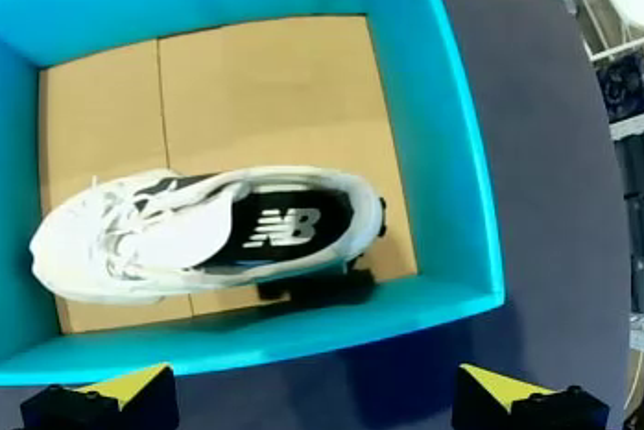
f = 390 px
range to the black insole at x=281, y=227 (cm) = 29.6
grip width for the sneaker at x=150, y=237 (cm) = 7.2
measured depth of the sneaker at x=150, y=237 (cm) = 23.8
